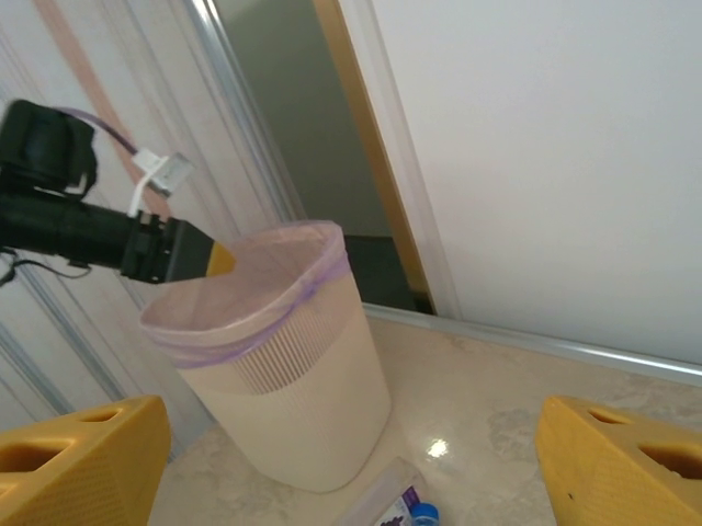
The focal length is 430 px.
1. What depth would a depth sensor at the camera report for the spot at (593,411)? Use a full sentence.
The camera sees the spot at (593,411) at a depth of 8.4 cm.
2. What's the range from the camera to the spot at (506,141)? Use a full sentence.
The camera sees the spot at (506,141) at a depth of 63.6 cm.
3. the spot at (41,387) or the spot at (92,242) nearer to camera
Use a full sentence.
From the camera's viewpoint, the closer of the spot at (41,387) and the spot at (92,242) is the spot at (92,242).
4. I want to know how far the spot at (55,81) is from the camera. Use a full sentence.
Looking through the camera, the spot at (55,81) is about 65.5 cm away.
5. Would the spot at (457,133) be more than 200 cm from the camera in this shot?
Nope.
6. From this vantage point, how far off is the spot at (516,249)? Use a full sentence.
From where the picture was taken, the spot at (516,249) is about 72.7 cm away.
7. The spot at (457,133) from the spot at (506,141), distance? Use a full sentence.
The spot at (506,141) lies at a distance from the spot at (457,133) of about 8.1 cm.
